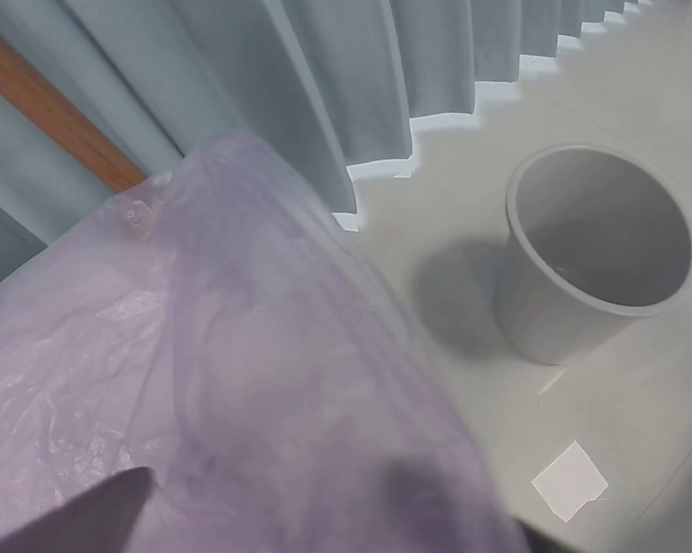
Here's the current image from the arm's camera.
The camera is separated from the spot at pixel (x=469, y=331) by five hundred forty-three millimetres.
Looking through the camera, the spot at pixel (x=214, y=77) is about four hundred thirty-four millimetres away.
The real-world distance between the spot at pixel (x=214, y=77) and the spot at pixel (x=469, y=331) is approximately five hundred fifty-eight millimetres.
From the lens, the spot at pixel (x=216, y=3) is about three hundred forty-five millimetres away.
Relative to the camera, the spot at pixel (x=203, y=70) sits at a depth of four hundred nine millimetres.
Between the spot at pixel (x=261, y=8) and the spot at pixel (x=447, y=362), the more distant from the lens is the spot at pixel (x=447, y=362).
Seen from the camera, the spot at pixel (x=498, y=338) lies at a depth of five hundred twenty-seven millimetres.
